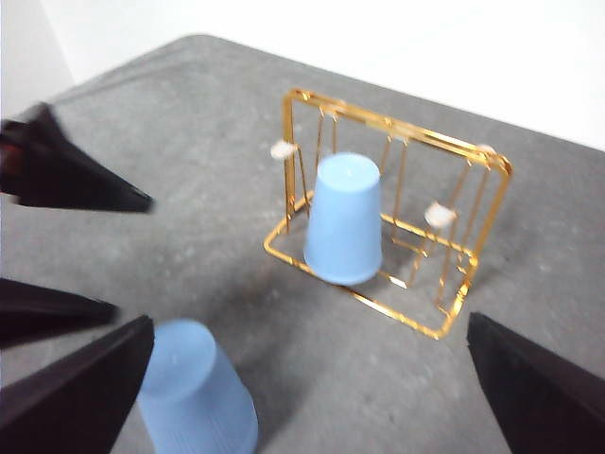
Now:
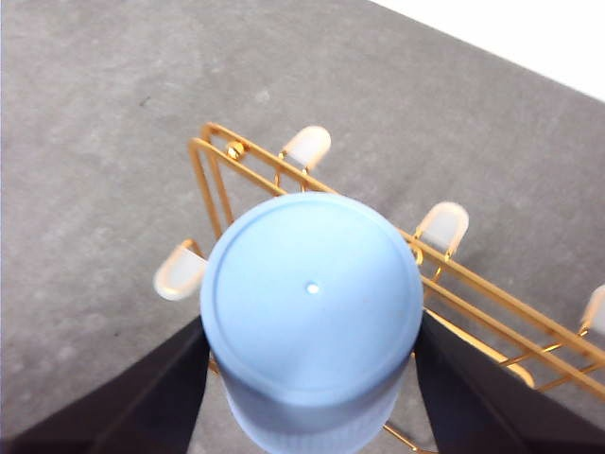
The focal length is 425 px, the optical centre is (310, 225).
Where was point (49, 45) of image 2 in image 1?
[158, 107]
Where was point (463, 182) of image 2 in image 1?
[427, 166]
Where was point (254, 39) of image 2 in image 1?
hidden
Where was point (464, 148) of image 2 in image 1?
[427, 150]
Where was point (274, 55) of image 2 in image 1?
[303, 108]
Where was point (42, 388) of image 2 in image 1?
[176, 268]
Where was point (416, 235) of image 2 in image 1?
[391, 137]
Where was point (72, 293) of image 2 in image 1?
[190, 224]
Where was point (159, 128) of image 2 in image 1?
[234, 146]
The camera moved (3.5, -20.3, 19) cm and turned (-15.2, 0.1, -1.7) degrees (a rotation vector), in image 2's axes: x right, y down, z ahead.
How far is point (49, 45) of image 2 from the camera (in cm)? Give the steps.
Match in image 1: (158, 107)
Lens distortion: small
With the camera's turn undone = (158, 107) rotated by (15.2, -0.1, 1.7) degrees = (144, -33)
Shift in x = 144 - 49 = 95 px
Pixels from centre = 144 - 310 = -166 px
Depth = (focal length * move right - pixels from centre * move ahead) / shift = (425 * 3.5 - (-166) * 19) / 95 = (1487.5 - (-3154)) / 95 = 4641.5 / 95 = 48.9 cm
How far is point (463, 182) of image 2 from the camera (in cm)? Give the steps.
Match in image 1: (427, 166)
Lens distortion: small
With the camera's turn undone = (427, 166) rotated by (15.2, -0.1, 1.7) degrees = (439, 48)
Shift in y = 48 - 182 = -134 px
Pixels from centre = 48 - 225 = -177 px
Depth = (focal length * move down - pixels from centre * move ahead) / shift = (425 * (-20.3) - (-177) * 19) / (-134) = (-8627.5 - (-3363)) / (-134) = -5264.5 / (-134) = 39.3 cm
